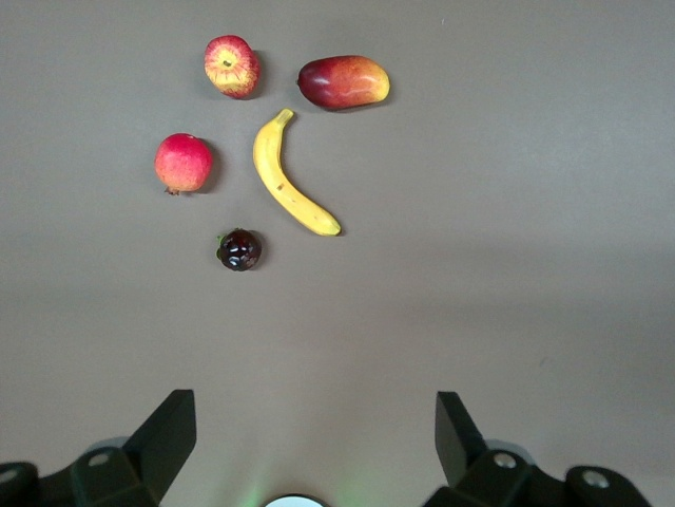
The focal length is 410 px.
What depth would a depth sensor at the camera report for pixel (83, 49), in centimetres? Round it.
58
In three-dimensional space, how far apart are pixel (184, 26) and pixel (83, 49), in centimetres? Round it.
15
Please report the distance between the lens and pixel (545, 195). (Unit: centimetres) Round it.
60
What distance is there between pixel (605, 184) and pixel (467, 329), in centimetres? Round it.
29
